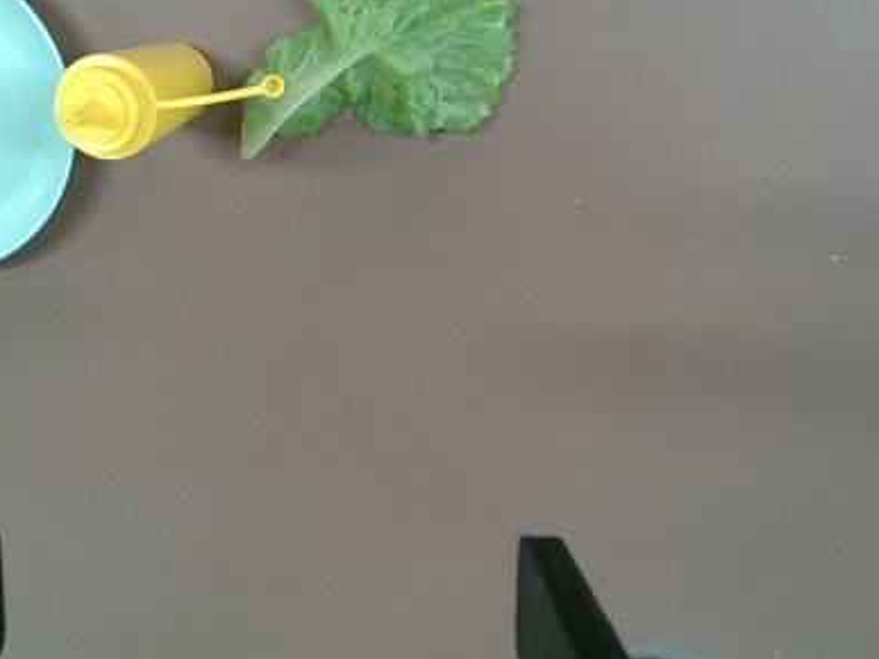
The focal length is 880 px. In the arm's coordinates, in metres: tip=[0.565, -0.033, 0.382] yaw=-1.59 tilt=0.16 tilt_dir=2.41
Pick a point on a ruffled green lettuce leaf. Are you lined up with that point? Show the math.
Ruffled green lettuce leaf: at (394, 46)
Going straight down, the gripper lands at: (366, 186)
Offset right in the image ≈ 0.015 m
Offset up in the image ≈ 0.083 m
Image right, in the arm's axes = (cos(yaw), sin(yaw)) = (cos(-1.59), sin(-1.59)) = (-0.019, -1.000)
Image up, in the arm's axes = (-sin(yaw), cos(yaw)) = (1.000, -0.019)
Move = offset right · image right + offset up · image up = 0.015 · (-0.019, -1.000) + 0.083 · (1.000, -0.019) = (0.083, -0.017) m
New position = tip + move = (0.565, -0.033) + (0.083, -0.017) = (0.648, -0.050) m
Length of the move = √(0.083² + (-0.017)²) = 0.085 m
Lined up (within 0.02 m)? 0.085 ≥ 0.02, so no
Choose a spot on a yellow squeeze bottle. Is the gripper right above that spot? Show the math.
Yellow squeeze bottle: at (137, 101)
Going straight down, the gripper lands at: (366, 186)
Offset right in the image ≈ -0.094 m
Offset up in the image ≈ 0.064 m
Image right, in the arm's axes = (cos(yaw), sin(yaw)) = (cos(-1.59), sin(-1.59)) = (-0.019, -1.000)
Image up, in the arm's axes = (-sin(yaw), cos(yaw)) = (1.000, -0.019)
Move = offset right · image right + offset up · image up = -0.094 · (-0.019, -1.000) + 0.064 · (1.000, -0.019) = (0.066, 0.093) m
New position = tip + move = (0.565, -0.033) + (0.066, 0.093) = (0.631, 0.060) m
Length of the move = √(0.066² + 0.093²) = 0.114 m
Lined up (within 0.02 m)? 0.114 ≥ 0.02, so no
